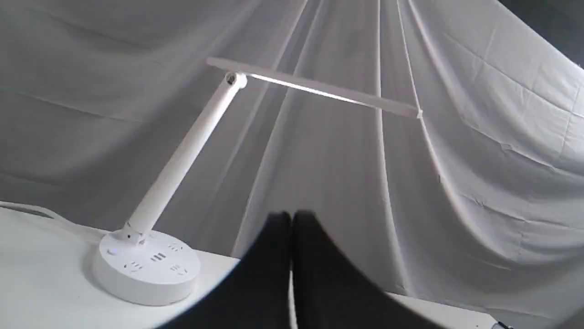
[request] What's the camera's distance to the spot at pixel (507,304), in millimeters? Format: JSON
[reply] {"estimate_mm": 1915}
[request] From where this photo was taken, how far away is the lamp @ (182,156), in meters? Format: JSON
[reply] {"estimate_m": 0.567}
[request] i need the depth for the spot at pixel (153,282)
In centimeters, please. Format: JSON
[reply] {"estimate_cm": 52.8}
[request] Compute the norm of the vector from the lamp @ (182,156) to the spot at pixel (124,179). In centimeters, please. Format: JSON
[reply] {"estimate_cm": 84.1}
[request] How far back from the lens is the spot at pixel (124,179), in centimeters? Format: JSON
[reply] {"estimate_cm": 131.4}
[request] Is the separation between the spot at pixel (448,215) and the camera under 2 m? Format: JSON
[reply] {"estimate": true}
